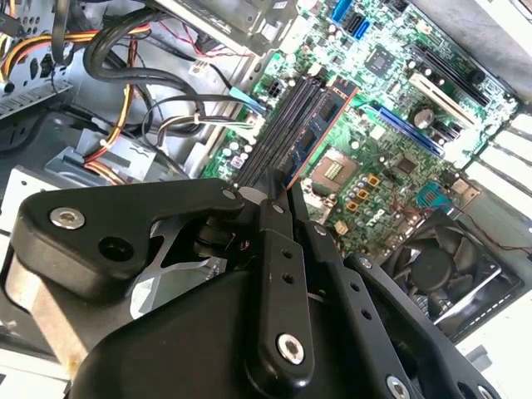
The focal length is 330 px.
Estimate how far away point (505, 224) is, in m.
0.298
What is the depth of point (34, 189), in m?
0.187
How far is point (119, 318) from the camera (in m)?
0.067
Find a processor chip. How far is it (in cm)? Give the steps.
Position in the image: (379, 62)
Endpoints: (372, 71), (387, 51)
Size in pixels = √((387 - 372)² + (71 - 51)²) = 25 px
Real size ≈ 2.2 cm
Distance from the camera = focal length × real size / size in pixels = 330 × 2.2 / 25 = 29.0 cm
